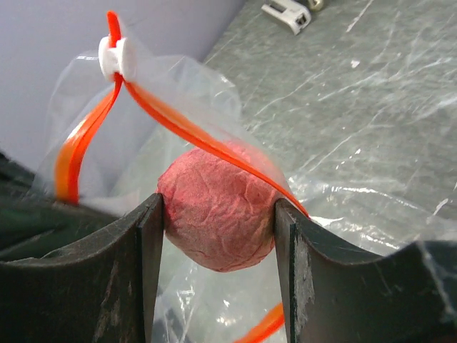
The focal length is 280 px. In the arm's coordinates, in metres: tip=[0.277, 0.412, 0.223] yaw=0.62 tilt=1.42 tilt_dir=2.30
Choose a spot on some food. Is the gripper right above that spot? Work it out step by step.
Food: pixel (219, 207)
Where the gripper would land: (228, 201)
Gap right in the picture ≈ 0.005 m (measured in the arm's xy plane; from this camera angle, the point appears left of the landing spot)
Gap up in the picture ≈ -0.008 m
Picture right, in the arm's axes = (cos(yaw), sin(yaw)) = (cos(0.62), sin(0.62)) = (0.814, 0.581)
Picture up, in the arm's axes = (-sin(yaw), cos(yaw)) = (-0.581, 0.814)
Move = gap right × picture right + gap up × picture up = 0.005 × (0.814, 0.581) + (-0.008) × (-0.581, 0.814) = (0.009, -0.004) m
New position = tip + move = (0.277, 0.412) + (0.009, -0.004) = (0.286, 0.408) m
Length of the move = √(0.009² + (-0.004)²) = 0.010 m
Lined up (within 0.02 m)? 0.010 < 0.02, so yes
